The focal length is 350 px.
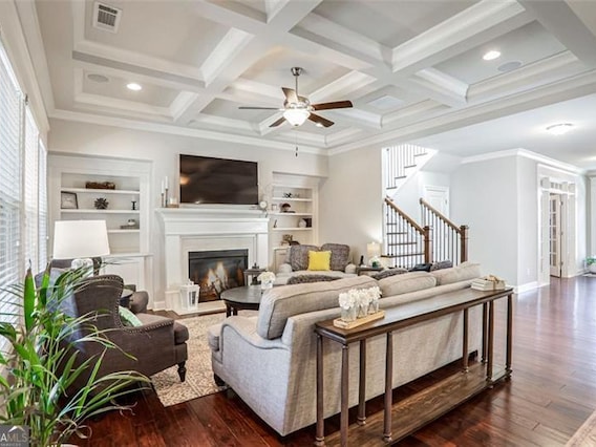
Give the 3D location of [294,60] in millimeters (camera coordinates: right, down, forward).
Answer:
(-39, -1753, 3799)

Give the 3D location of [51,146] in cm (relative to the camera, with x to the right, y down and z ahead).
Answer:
(-338, -106, 487)

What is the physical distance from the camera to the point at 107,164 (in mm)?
5462

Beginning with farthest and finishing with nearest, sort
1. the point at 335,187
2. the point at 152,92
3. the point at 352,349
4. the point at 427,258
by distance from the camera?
the point at 335,187, the point at 427,258, the point at 152,92, the point at 352,349

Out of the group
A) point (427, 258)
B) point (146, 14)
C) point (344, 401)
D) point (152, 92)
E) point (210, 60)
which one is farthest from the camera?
point (427, 258)

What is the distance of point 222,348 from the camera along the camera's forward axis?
2.80 metres

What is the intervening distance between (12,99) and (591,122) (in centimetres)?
689

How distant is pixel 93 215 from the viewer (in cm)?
547

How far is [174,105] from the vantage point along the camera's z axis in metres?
5.19

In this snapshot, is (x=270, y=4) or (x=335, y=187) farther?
(x=335, y=187)

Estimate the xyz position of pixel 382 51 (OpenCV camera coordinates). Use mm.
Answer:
(836, -1697, 3494)

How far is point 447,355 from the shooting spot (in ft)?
10.2

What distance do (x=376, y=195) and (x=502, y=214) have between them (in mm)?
2836

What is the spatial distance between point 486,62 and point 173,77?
11.2 ft

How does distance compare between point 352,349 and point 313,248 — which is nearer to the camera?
point 352,349

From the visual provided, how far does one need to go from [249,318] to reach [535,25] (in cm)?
347

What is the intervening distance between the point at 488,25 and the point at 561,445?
307 cm

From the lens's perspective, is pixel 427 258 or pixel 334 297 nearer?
pixel 334 297

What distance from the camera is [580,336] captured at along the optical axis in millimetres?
4224

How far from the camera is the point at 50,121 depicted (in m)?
4.86

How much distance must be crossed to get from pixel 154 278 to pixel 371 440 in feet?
14.6

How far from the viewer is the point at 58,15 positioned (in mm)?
2787

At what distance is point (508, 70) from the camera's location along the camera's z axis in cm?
398
